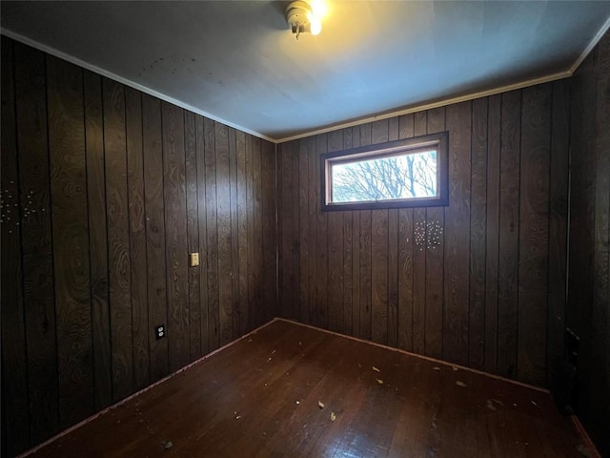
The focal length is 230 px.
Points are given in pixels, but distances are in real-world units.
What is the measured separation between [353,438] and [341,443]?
8cm

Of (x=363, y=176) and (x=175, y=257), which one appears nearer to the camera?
(x=175, y=257)

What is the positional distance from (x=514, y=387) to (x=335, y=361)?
130 centimetres

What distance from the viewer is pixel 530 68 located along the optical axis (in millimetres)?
1512

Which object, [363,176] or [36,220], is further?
[363,176]

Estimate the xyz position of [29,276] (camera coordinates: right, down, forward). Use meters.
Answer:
(-1.48, 0.25, 1.24)

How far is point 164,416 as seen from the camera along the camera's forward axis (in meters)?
1.48

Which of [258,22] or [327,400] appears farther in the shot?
[327,400]

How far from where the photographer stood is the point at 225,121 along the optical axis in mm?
2297

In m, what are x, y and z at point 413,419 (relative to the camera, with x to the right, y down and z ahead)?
(0.67, 1.18, 1.44)

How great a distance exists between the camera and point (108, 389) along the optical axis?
1.54m

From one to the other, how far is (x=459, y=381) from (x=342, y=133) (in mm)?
2398

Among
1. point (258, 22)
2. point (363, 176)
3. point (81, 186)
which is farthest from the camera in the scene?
point (363, 176)

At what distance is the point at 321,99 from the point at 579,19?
1.44 meters

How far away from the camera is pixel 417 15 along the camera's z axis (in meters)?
1.12

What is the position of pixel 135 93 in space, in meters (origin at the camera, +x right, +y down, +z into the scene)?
(-1.22, -0.97, 1.67)

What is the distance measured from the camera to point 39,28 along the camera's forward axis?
1155mm

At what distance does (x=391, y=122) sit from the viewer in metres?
2.16

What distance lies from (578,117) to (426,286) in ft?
4.88

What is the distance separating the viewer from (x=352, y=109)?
2.09 meters

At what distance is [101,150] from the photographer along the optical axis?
1.51 metres

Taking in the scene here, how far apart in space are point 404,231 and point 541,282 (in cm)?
98

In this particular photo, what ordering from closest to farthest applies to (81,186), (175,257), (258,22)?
(258,22) < (81,186) < (175,257)
